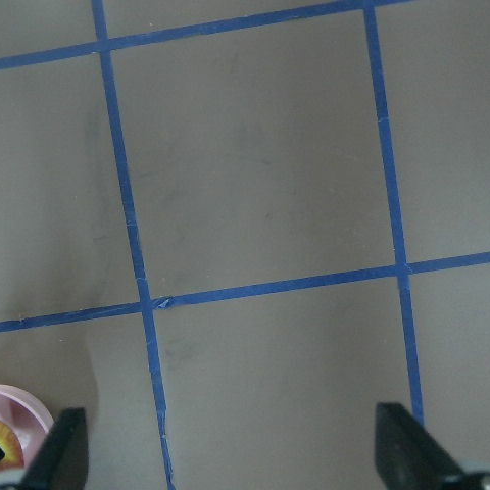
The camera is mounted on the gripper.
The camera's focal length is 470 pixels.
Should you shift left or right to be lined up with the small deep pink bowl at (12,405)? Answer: left
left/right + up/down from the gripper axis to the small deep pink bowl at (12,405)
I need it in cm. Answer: left: 17.2 / down: 10.7
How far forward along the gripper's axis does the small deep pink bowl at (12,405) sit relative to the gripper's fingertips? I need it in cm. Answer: 24.2
